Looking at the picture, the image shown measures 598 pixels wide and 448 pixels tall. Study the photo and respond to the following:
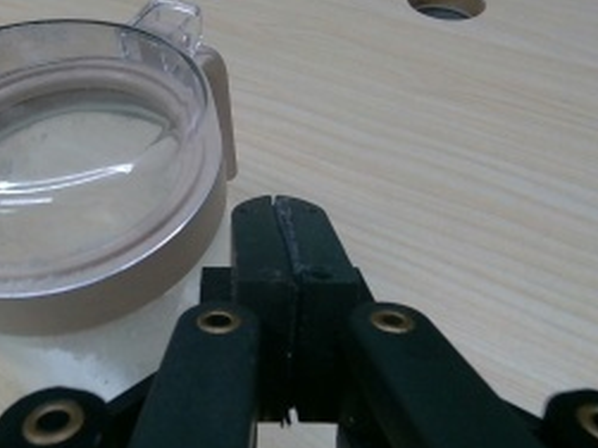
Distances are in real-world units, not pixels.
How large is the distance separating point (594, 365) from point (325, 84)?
18.2cm

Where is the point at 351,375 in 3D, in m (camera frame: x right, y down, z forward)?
(0.007, 0.021, 0.073)

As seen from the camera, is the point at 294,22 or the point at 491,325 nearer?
the point at 491,325

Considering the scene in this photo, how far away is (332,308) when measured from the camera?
0.077 meters

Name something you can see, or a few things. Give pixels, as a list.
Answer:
- jar (46, 172)

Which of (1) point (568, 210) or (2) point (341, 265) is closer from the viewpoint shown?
(2) point (341, 265)

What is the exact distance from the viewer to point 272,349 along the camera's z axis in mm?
77

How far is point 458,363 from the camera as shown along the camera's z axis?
0.065 meters

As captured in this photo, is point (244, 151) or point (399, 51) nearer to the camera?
point (244, 151)

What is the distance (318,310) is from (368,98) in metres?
0.226

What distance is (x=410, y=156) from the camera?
0.258 metres

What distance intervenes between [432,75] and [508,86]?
0.040 m

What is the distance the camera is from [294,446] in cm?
16.9

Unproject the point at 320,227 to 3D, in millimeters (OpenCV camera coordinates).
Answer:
(3, 1, 94)

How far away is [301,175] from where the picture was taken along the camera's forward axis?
0.807 ft

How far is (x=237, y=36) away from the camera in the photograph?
319 mm

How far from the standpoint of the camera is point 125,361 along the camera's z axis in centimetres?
18.1
